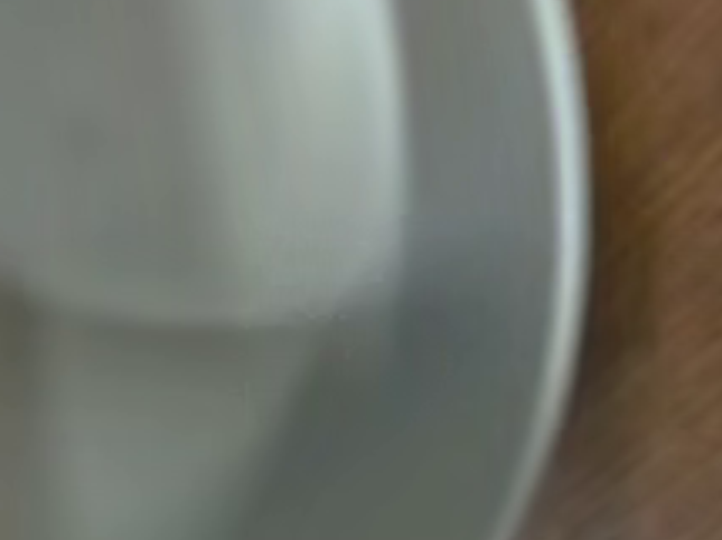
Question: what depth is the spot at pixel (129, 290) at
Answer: 208 mm

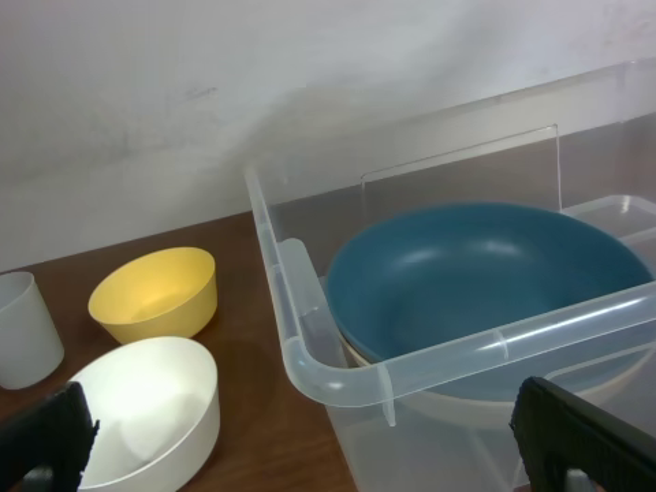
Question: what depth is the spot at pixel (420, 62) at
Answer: 577 mm

